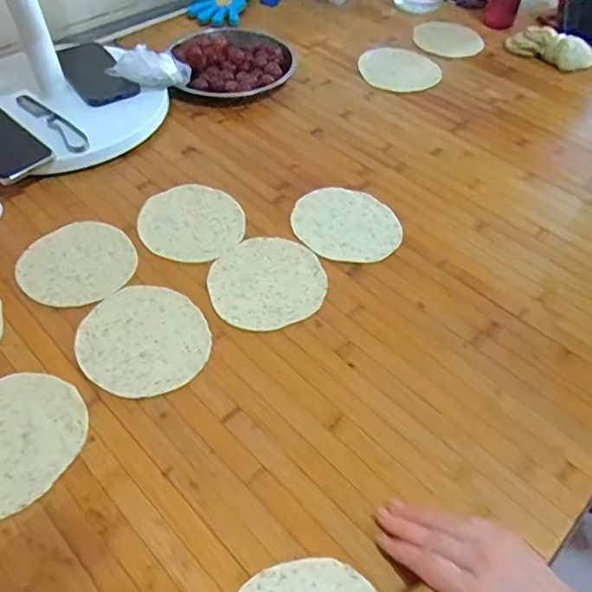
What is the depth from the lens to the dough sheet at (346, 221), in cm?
64.6
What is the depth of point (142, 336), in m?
0.531
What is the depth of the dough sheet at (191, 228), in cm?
64.1
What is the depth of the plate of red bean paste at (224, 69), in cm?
86.8
